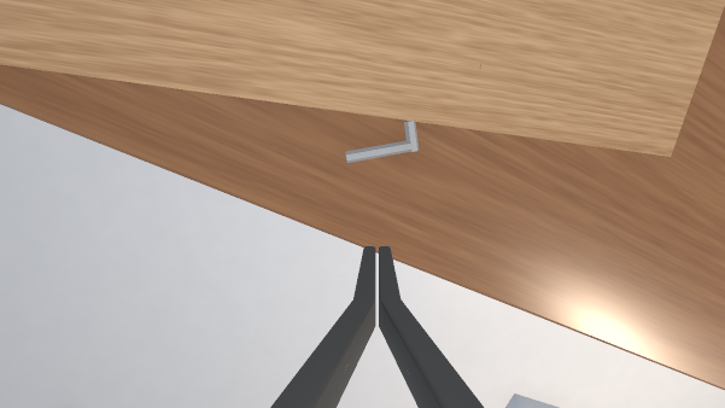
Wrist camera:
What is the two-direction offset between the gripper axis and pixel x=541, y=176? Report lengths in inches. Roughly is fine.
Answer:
right 3 and up 1
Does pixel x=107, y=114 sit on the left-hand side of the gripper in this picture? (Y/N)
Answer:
Y
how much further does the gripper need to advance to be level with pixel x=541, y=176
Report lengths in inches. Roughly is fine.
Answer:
2
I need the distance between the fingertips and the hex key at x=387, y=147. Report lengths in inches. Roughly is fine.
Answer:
2
